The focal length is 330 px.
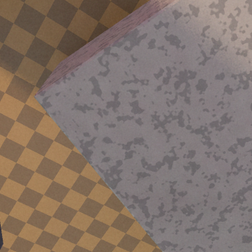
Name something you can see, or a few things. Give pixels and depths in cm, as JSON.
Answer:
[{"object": "box", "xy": [246, 106], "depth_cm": 11.7}]

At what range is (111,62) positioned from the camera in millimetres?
110

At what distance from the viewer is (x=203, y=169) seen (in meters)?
0.13

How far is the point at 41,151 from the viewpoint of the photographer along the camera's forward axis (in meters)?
0.18

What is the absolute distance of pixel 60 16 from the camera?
159 millimetres

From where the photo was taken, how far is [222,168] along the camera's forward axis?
12.6 centimetres

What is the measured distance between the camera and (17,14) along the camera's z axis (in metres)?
0.16

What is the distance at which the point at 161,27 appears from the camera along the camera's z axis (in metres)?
0.11

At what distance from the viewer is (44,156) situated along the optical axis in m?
0.19
